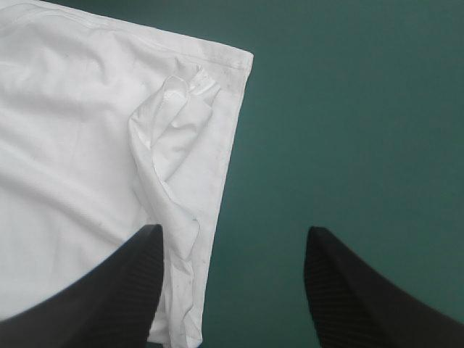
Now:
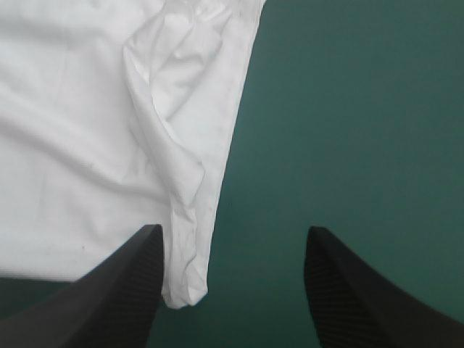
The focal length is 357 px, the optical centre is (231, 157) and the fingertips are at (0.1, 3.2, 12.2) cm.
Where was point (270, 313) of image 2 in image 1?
out of view
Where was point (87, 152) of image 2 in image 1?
[96, 212]
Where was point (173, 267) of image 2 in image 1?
[173, 318]
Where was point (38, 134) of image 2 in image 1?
[53, 196]
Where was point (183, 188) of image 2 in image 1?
[181, 243]
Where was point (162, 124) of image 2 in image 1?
[162, 186]
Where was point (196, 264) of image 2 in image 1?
[192, 314]
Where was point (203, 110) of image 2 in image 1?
[197, 171]
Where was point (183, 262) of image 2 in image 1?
[181, 313]
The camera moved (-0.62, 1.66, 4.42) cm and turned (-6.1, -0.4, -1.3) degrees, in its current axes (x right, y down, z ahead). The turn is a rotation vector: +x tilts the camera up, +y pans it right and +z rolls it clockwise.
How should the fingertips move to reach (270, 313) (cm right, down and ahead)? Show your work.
In image 1: out of view, so can't triangulate
Depth by eye ≈ 31.1 cm
Right of the camera = (x − centre x) × depth ÷ focal length = (270 − 231) × 31.1 ÷ 357 = 3.4 cm
Down from the camera = (y − centre y) × depth ÷ focal length = (313 − 157) × 31.1 ÷ 357 = 13.6 cm
From the fingertips = (right, down, depth) − fingertips = (3.4, 13.6, 31.1) − (0.1, 3.2, 12.2) = (3.3, 10.4, 18.9) cm
Is that point where the fingertips would close? no
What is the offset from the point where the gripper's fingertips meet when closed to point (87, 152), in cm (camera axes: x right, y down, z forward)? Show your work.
In image 1: (96, 212)
Lens distortion: small
Without the rotation = (96, 212) rotated by (6.1, 0.4, 1.3) degrees = (99, 170)
Shift in y = 170 − 152 = 18 px
Pixels from centre = 170 − 157 = 13 px
Depth = (focal length × move down − pixels from centre × move ahead) ÷ shift = (357 × 1.66 − 13 × 4.42) ÷ 18 = (592.62 − 57.46) ÷ 18 = 535.16 ÷ 18 = 29.7 cm
Right of the camera = (x − centre x) × depth ÷ focal length = (87 − 231) × 29.7 ÷ 357 = -12.0 cm
Down from the camera = (y − centre y) × depth ÷ focal length = (152 − 157) × 29.7 ÷ 357 = -0.4 cm
From the fingertips = (right, down, depth) − fingertips = (-12.0, -0.4, 29.7) − (0.1, 3.2, 12.2) = (-12.1, -3.6, 17.5) cm
Is that point where the fingertips would close? no
